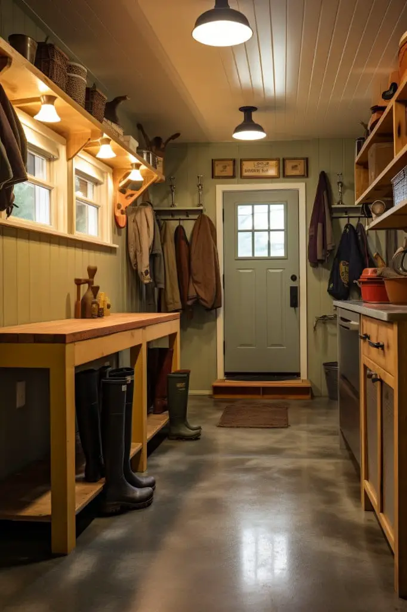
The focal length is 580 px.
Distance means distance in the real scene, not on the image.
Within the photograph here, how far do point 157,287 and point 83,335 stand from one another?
3009 mm

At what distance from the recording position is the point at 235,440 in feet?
13.3

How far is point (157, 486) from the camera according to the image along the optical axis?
3.06 m

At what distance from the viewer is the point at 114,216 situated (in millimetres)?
4574

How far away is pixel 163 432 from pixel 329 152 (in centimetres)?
334

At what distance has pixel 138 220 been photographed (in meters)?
5.08

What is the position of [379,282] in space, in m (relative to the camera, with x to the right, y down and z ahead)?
(0.87, -0.11, 2.88)

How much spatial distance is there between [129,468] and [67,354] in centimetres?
84

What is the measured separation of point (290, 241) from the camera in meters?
5.96

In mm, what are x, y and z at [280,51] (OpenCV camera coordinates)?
(492, -1631, 3738)

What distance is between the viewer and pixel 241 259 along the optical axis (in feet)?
19.8

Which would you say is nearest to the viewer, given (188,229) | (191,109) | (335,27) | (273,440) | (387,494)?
(387,494)

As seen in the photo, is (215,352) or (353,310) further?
(215,352)

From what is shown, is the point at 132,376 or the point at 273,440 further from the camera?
the point at 273,440

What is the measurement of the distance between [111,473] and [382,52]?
308 centimetres

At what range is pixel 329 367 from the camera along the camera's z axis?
5.65 metres

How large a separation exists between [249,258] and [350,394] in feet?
9.64

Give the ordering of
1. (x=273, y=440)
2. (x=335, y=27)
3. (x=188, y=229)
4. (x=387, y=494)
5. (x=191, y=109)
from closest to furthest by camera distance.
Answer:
(x=387, y=494) → (x=335, y=27) → (x=273, y=440) → (x=191, y=109) → (x=188, y=229)

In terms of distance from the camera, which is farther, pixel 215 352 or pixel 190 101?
pixel 215 352

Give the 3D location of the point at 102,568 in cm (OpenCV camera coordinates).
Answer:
(-37, 95, 211)

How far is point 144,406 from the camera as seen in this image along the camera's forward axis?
3309 mm

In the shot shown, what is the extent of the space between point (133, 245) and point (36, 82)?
8.28 ft

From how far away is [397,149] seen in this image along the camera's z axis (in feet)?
8.63
